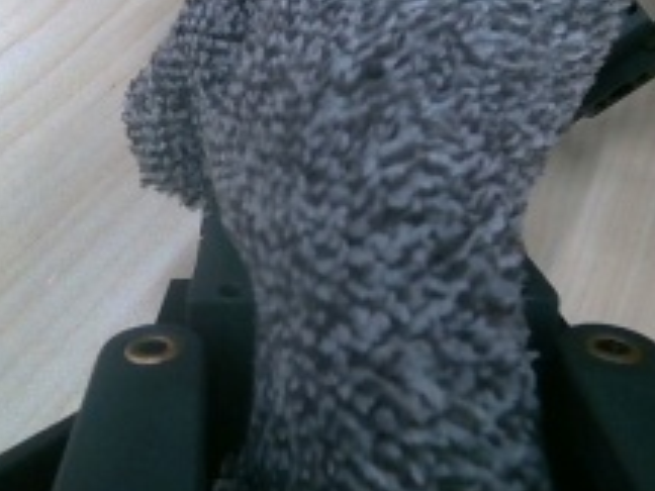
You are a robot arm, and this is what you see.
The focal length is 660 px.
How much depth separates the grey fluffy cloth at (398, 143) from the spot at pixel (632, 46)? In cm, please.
Approx. 8.9 centimeters
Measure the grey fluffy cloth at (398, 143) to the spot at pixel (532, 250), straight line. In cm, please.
Approx. 11.0 centimeters
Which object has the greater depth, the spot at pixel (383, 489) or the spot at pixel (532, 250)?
The spot at pixel (532, 250)
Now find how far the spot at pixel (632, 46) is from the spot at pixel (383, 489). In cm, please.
Approx. 13.0 centimeters
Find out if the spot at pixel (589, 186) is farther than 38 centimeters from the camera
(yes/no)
No
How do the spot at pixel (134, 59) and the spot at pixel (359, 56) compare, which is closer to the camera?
The spot at pixel (359, 56)
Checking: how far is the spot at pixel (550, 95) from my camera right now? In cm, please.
Approx. 6.9 centimeters
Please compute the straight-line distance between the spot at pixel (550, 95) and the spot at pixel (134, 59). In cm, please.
Approx. 13.4 centimeters
